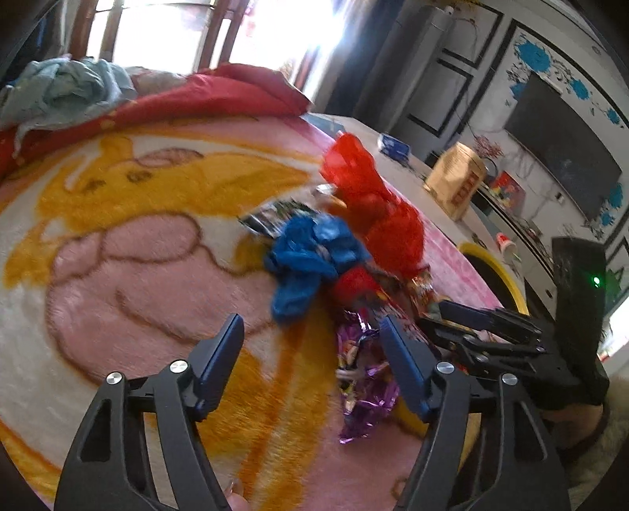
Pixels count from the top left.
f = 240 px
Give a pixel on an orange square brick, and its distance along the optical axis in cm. no orange square brick in this image
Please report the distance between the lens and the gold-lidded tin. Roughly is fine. not in view
Which is more close to camera, the crumpled purple foil wrapper or the point at (399, 283)? the crumpled purple foil wrapper
